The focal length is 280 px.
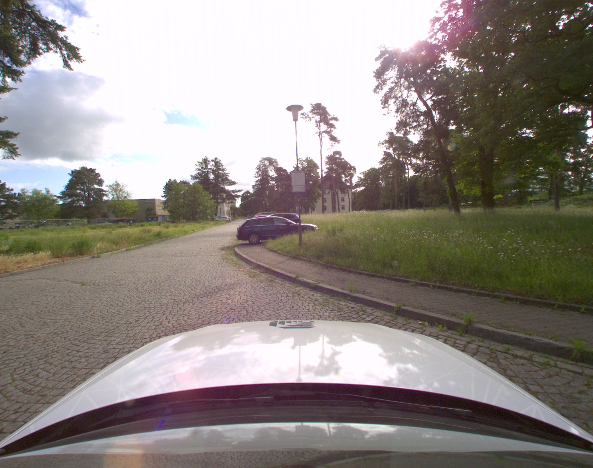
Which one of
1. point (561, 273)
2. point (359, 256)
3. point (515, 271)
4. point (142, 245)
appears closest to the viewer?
point (561, 273)

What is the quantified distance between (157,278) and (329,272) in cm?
430

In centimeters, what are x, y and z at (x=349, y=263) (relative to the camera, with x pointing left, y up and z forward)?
(-135, -74, 730)

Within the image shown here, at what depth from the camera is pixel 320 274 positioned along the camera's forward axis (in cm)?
693

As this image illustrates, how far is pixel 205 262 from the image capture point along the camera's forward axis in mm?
9384

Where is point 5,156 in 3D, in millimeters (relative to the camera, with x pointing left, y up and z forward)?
(15608, 4083, 14041)

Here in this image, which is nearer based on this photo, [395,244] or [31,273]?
[395,244]

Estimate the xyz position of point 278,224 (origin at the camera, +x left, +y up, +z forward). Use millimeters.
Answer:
(1016, 536, 14991)

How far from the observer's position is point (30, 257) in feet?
33.4

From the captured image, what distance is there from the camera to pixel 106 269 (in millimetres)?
8509

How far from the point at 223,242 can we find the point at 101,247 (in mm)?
6146

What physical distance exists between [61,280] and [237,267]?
4.61 metres

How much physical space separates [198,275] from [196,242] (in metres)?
10.4

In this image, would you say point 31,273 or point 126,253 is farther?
point 126,253

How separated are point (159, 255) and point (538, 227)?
51.1 ft

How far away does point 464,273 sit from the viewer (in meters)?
5.47

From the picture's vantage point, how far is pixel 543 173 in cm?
2688

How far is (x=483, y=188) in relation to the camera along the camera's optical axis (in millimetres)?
32638

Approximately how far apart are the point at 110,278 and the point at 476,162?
33.3 meters

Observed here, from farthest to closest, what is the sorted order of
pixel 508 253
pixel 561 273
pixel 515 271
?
pixel 508 253, pixel 515 271, pixel 561 273

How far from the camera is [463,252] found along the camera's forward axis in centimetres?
612

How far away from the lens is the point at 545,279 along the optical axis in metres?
4.77
